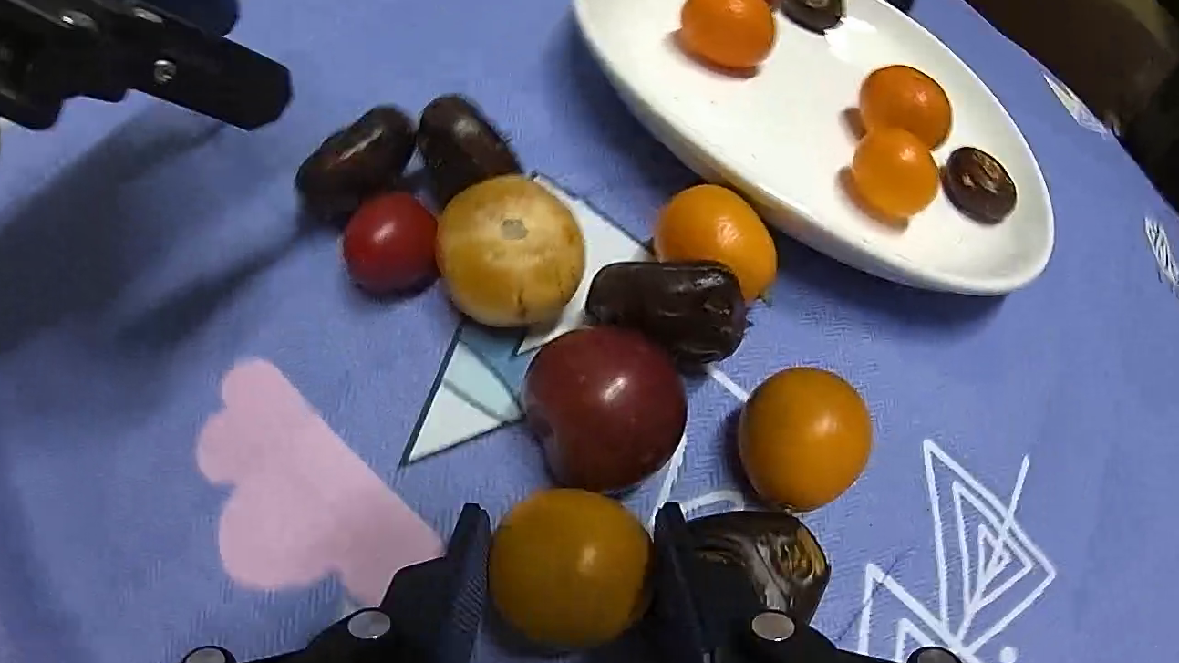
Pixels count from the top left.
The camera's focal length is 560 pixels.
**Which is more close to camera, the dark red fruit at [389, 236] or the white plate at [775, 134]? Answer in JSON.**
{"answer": "dark red fruit"}

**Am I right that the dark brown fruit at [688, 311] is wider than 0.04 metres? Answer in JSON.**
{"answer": false}

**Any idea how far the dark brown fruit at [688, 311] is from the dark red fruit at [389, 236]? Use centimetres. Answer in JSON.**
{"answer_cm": 8}

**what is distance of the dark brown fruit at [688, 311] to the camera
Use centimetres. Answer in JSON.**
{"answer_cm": 13}

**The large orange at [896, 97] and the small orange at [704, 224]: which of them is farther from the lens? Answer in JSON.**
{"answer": "large orange"}

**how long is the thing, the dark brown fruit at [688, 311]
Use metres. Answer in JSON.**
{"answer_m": 0.04}

